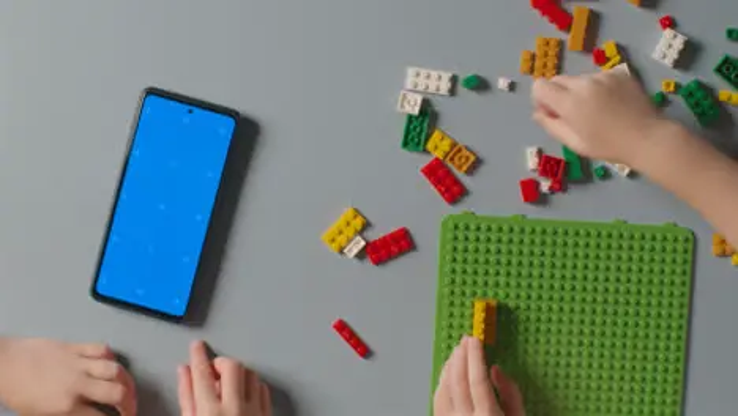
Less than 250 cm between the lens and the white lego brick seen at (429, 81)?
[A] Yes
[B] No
[A]
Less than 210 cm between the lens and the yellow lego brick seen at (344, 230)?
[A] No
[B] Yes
[B]
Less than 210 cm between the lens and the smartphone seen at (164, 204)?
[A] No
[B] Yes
[B]
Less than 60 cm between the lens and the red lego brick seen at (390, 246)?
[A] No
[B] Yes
[A]
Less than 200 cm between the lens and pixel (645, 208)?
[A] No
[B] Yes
[B]
